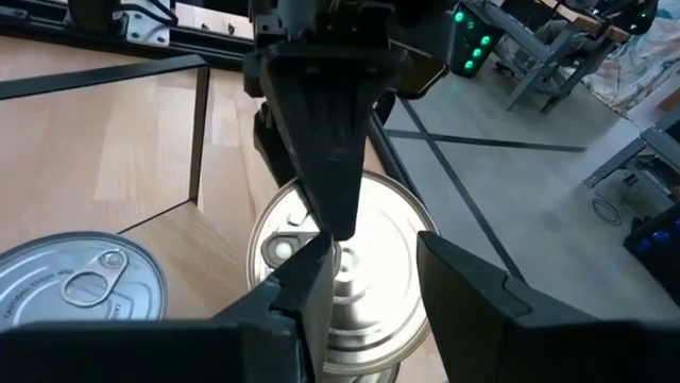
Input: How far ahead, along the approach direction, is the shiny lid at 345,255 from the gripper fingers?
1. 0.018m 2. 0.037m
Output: 2. 0.037m
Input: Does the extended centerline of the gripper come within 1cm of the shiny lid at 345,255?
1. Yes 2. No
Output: 2. No
